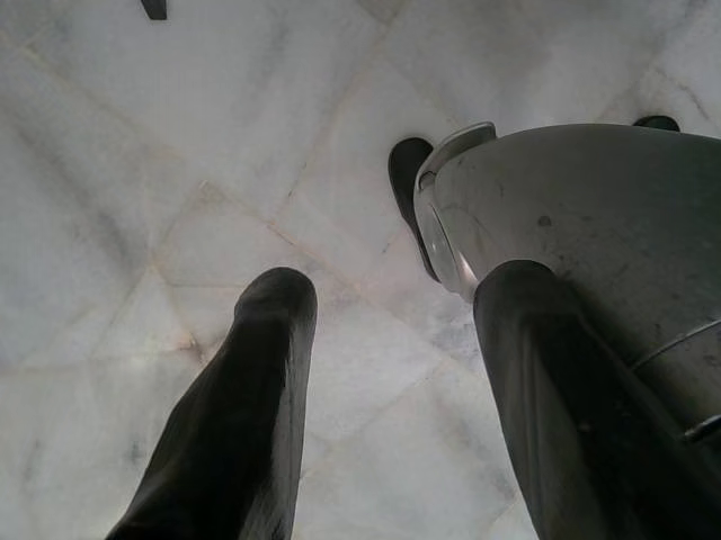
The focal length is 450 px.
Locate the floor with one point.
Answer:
[169, 169]

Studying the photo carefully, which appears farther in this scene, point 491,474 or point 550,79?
point 491,474

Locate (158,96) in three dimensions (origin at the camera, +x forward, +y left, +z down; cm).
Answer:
(55.8, 25.4, -21.6)

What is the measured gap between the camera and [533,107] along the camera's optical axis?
54.3cm

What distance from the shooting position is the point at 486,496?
679 mm

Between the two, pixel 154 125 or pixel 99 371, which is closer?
pixel 154 125

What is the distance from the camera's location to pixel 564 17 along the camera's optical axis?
0.519 meters

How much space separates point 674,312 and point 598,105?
0.557 meters

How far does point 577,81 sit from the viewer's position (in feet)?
1.751

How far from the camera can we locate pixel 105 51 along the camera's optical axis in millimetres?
545

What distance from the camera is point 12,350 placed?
2.149 ft

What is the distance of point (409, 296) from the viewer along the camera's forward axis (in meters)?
0.608

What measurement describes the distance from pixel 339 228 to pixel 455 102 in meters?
0.212

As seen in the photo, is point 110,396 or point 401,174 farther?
point 110,396

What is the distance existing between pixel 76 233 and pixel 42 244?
5.4 cm

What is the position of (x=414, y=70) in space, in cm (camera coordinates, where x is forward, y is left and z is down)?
(54.1, -6.3, -24.0)

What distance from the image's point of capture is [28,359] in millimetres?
658

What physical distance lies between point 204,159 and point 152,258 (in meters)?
0.155
